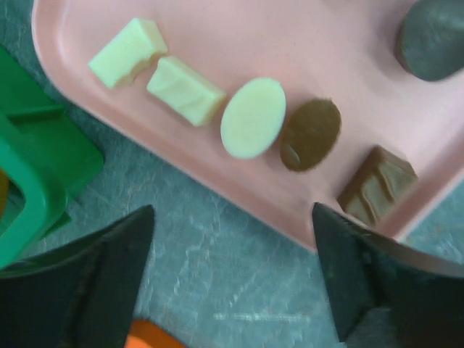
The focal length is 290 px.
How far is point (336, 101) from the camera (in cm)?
13.9
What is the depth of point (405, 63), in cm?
11.5
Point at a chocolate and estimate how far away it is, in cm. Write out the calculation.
Pixel: (384, 177)
Edges: (356, 172), (396, 201)
Size in the image = √((396 - 356)² + (201 - 172)²) = 49 px
Physical size ≈ 2.2 cm
Depth = focal length × physical size / size in the image = 290 × 2.2 / 49 = 13.0 cm
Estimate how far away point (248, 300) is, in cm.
19.3
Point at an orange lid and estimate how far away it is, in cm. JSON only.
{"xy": [146, 335], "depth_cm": 21.2}
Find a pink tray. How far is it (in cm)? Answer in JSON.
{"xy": [328, 48], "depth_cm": 13.1}
